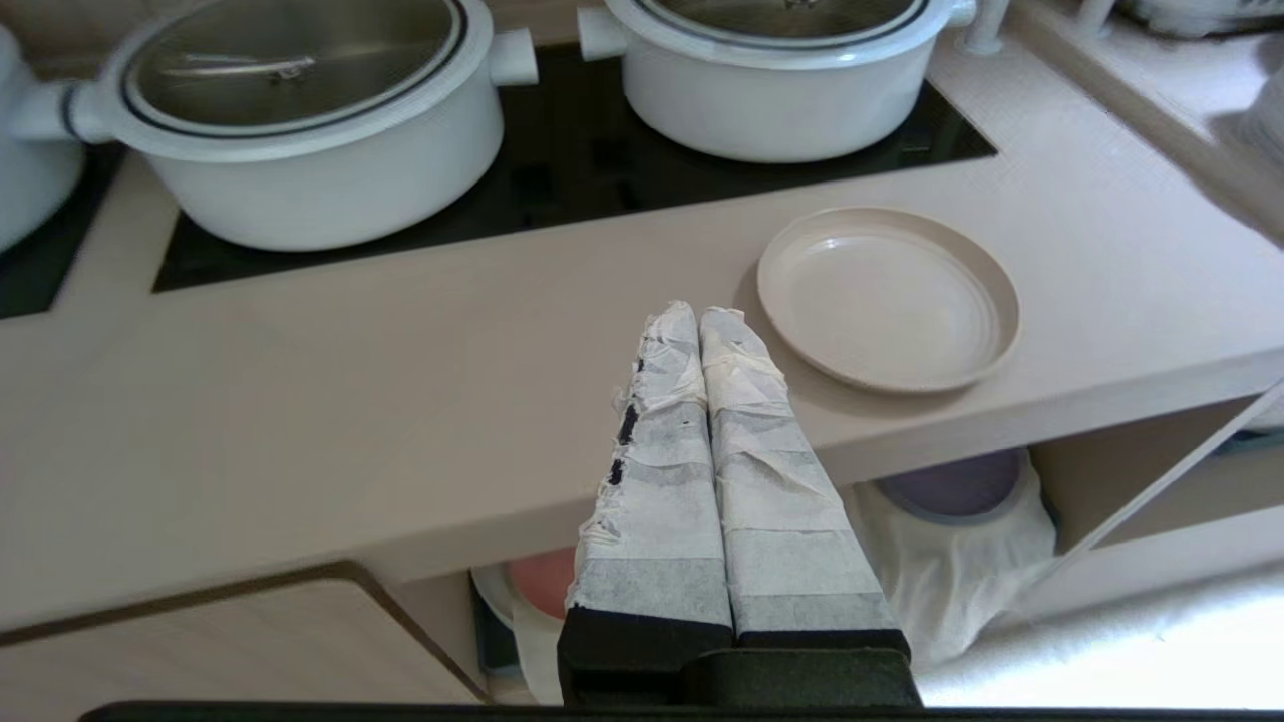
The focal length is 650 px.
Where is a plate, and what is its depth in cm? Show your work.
Position in the image: (888, 298)
Endpoints: (761, 301), (1017, 301)
Size in pixels = 1017 - 761 = 256 px
True size: about 20.4 cm
Distance = focal length * true size / size in pixels = 650 * 20.4 / 256 = 51.8 cm
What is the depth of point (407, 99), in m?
0.51
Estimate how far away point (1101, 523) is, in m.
0.82
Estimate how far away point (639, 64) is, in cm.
64.1
